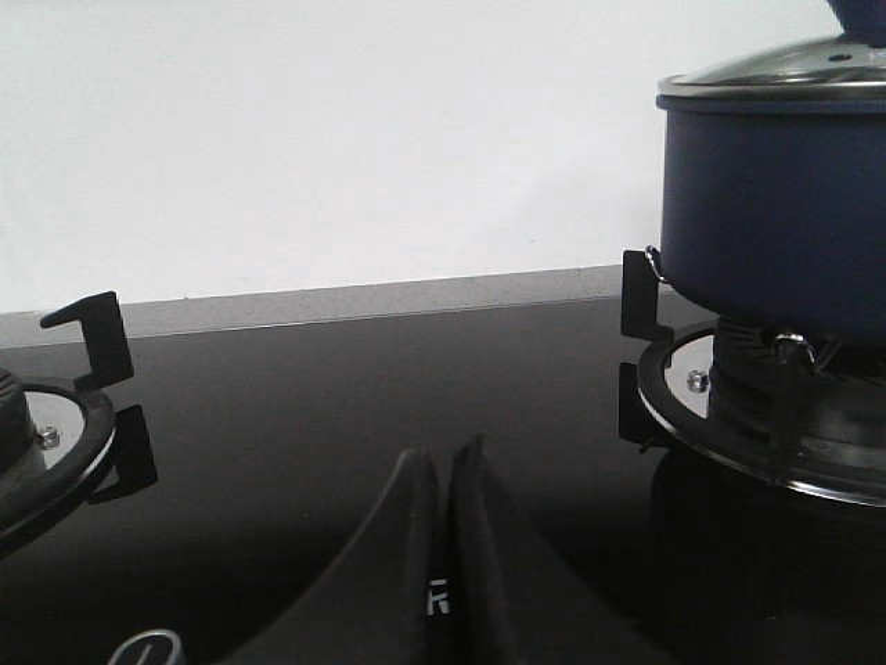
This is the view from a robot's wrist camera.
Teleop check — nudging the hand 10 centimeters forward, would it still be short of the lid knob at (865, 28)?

yes

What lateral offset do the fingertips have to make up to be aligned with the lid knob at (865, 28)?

16.9 centimeters right

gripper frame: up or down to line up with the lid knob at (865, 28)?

up

